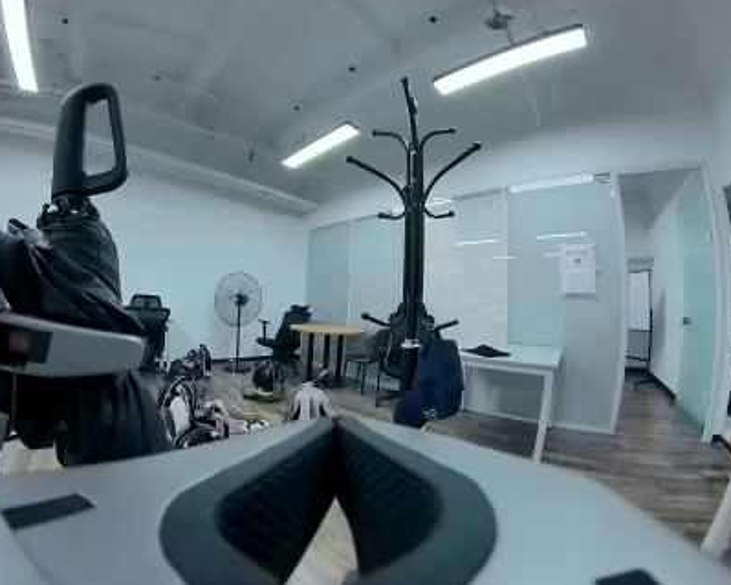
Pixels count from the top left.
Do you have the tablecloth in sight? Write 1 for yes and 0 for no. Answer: 0
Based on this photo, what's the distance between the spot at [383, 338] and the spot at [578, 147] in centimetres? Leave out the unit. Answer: 307
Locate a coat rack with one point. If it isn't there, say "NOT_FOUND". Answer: [411, 217]
